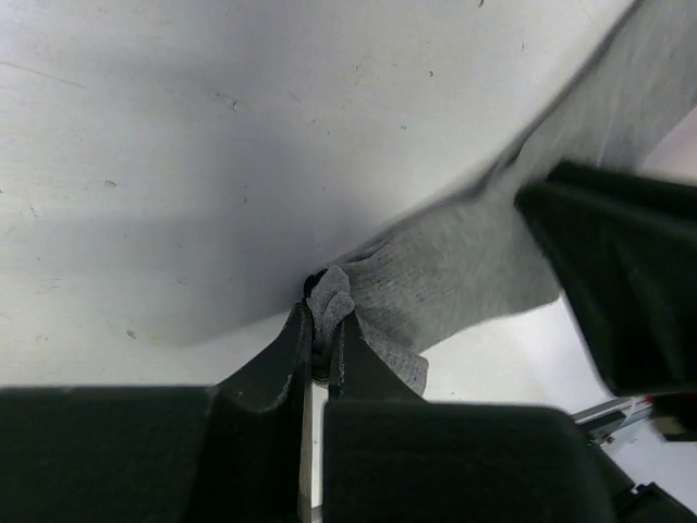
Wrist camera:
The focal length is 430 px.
**Question:** Distance from the jaw tips to the grey sock at 455,267 along the approach axis (cm)? A rough figure will do.
**Answer:** 3 centimeters

**Question:** am i left of the grey sock at 455,267
True or false?
**Answer:** true

